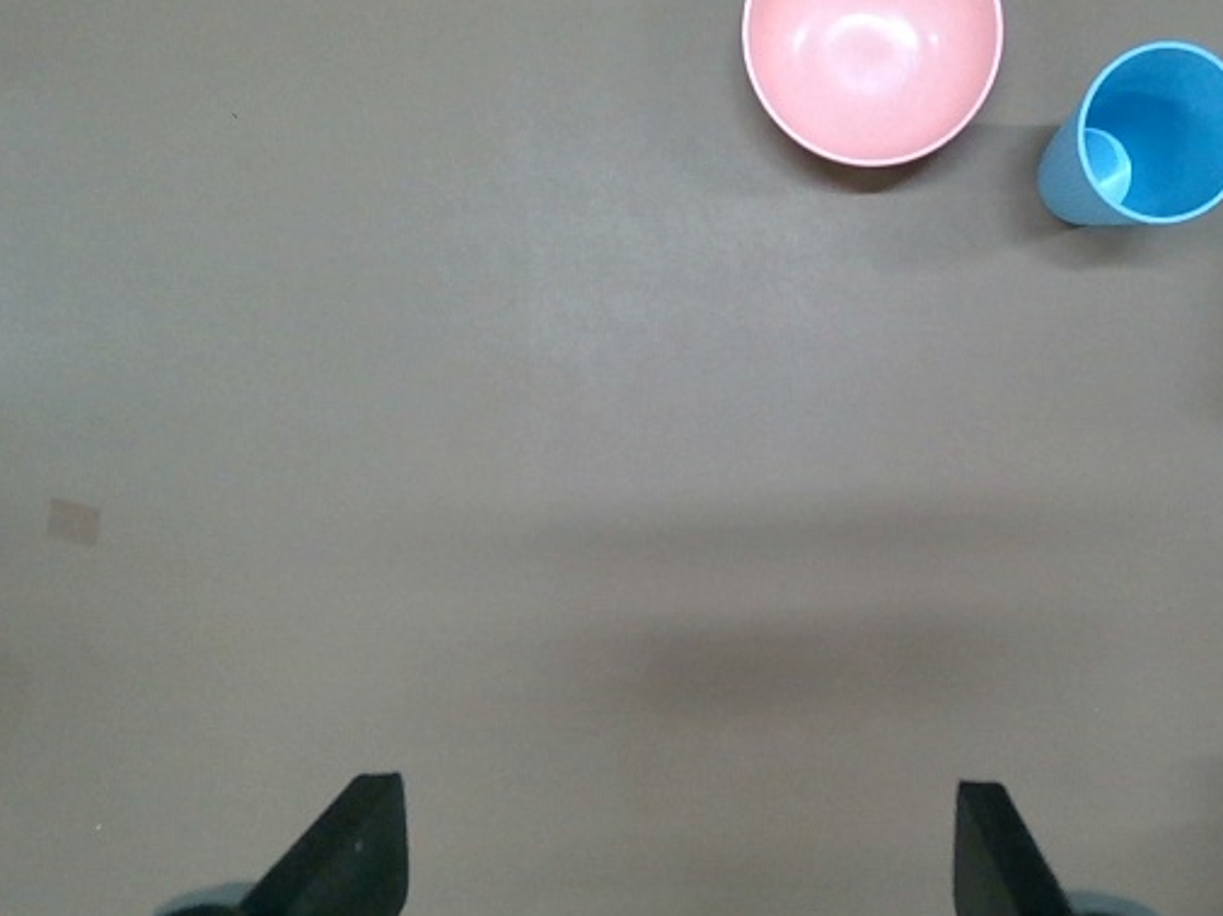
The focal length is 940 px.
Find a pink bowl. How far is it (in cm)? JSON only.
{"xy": [871, 3], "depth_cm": 51.6}
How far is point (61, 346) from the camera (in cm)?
54.9
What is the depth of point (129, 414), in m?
0.55
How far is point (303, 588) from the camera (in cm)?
56.6
